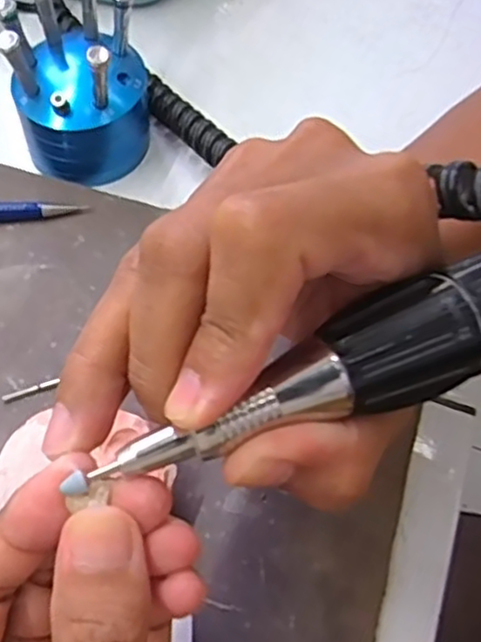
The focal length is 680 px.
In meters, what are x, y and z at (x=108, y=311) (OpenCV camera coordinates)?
(-0.031, -0.002, 0.155)

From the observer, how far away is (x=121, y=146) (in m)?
0.306

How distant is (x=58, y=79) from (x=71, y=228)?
2.69 inches

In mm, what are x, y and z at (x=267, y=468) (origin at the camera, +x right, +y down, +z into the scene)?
(5, 32, 146)

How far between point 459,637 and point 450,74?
32.9 cm

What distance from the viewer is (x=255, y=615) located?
0.732 feet

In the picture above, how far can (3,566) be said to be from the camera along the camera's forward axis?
145mm

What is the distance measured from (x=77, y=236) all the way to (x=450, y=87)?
7.78 inches

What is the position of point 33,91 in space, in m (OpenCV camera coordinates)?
(-0.088, -0.096, 0.280)

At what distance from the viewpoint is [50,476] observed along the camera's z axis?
0.143 meters

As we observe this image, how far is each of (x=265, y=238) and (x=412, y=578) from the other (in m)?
0.160

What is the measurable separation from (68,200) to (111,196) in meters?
0.019

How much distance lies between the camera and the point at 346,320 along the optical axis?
15.8cm

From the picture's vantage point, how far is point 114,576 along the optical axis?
0.447ft

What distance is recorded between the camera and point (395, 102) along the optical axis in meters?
0.348

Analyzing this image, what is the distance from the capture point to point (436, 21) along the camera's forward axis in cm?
37.8

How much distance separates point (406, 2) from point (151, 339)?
312mm

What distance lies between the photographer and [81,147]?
291 mm
